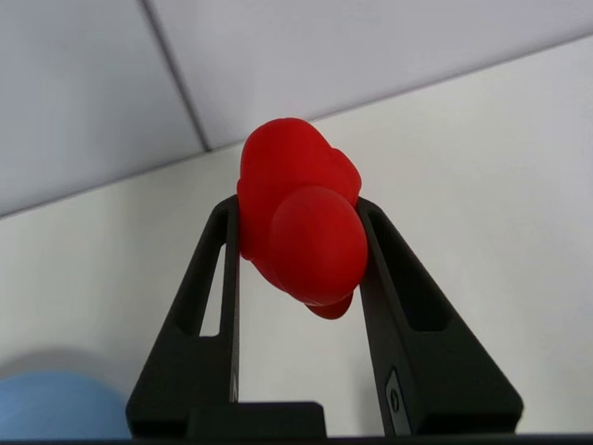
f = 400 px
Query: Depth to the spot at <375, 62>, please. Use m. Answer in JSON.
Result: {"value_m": 0.328}
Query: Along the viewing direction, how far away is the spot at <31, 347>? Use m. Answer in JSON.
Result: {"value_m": 0.301}
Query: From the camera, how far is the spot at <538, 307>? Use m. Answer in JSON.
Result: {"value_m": 0.306}
